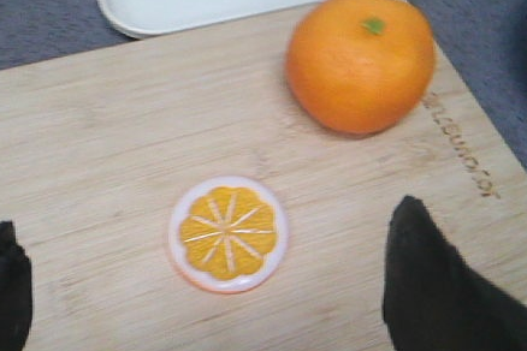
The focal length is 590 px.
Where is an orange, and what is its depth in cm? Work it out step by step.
Pixel: (361, 51)
Opposite edges: (288, 44), (428, 81)
Size in the image = √((428 - 288)² + (81 - 44)²) = 145 px
True size ≈ 7.0 cm
Depth = focal length × true size / size in the image = 590 × 7.0 / 145 = 28.5 cm
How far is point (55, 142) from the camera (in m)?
0.30
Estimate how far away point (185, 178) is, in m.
0.30
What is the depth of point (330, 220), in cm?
28.8
